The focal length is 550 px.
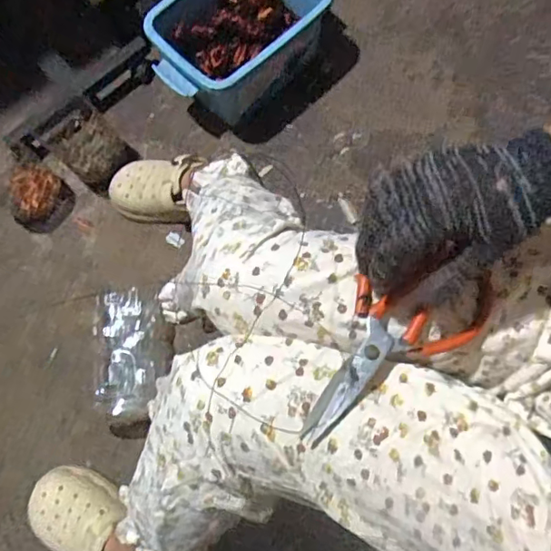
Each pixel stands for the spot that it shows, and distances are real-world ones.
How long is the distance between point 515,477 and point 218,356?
247 mm

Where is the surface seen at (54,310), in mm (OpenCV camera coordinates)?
(-345, 54, 887)

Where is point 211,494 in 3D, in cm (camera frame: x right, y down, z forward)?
(-5.4, 18.4, 48.4)

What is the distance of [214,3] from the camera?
2.771 ft

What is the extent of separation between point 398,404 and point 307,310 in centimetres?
10.3

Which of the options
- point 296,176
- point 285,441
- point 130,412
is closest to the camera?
point 285,441

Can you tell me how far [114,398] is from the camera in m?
0.789

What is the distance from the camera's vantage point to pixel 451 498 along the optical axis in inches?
16.58

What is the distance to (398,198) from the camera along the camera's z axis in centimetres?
38.4

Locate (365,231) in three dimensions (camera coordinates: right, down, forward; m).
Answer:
(0.067, -0.032, 0.405)

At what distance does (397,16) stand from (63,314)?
0.766 m

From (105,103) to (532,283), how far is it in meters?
0.808

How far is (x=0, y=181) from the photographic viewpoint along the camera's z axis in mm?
917

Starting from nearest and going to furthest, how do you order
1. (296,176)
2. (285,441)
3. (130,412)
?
(285,441) < (130,412) < (296,176)

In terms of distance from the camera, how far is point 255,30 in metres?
0.883

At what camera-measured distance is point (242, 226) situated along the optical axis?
50.8 centimetres

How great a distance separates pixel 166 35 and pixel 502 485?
769mm

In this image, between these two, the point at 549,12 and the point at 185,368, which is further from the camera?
the point at 549,12

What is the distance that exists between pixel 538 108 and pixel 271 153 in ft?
1.497

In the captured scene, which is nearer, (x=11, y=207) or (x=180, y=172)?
(x=180, y=172)

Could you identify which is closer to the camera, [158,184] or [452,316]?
[452,316]

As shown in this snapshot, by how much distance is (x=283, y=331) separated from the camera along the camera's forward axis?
1.544 feet

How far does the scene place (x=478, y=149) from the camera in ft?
1.248
